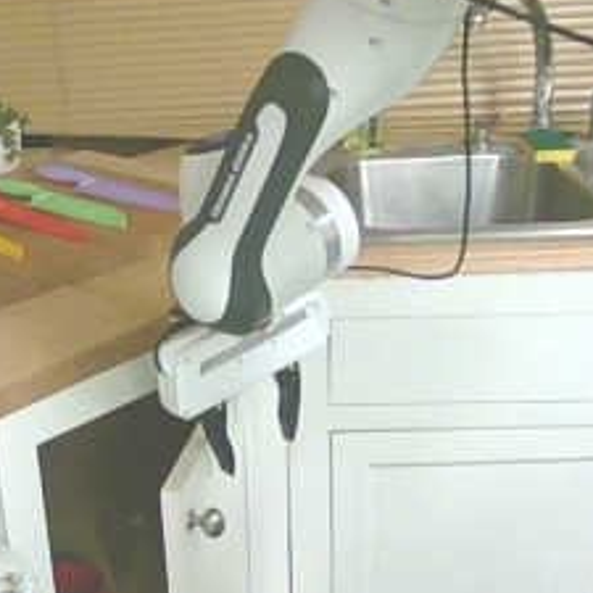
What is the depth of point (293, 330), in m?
1.061
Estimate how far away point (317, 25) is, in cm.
73.2
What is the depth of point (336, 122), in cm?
74.3
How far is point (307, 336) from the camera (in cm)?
107.4
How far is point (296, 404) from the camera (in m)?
1.106
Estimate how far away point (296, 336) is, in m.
1.065
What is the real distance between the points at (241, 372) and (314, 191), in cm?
22.2
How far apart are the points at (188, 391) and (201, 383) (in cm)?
1.6
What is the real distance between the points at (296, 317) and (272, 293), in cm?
21.5
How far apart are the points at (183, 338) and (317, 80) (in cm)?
34.0
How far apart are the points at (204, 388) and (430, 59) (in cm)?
40.8
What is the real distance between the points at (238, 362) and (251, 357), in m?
0.017
